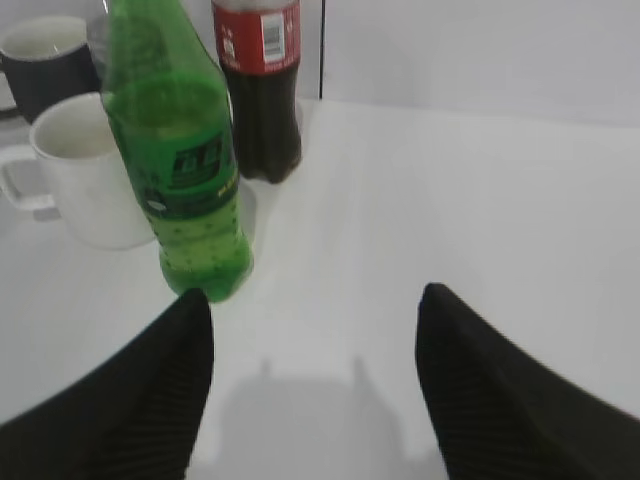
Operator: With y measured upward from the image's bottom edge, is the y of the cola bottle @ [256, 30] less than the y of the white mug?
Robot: no
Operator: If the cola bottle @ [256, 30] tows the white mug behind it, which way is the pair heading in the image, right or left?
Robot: right
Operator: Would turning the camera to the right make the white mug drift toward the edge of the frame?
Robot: yes
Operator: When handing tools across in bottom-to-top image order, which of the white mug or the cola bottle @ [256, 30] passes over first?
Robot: the white mug
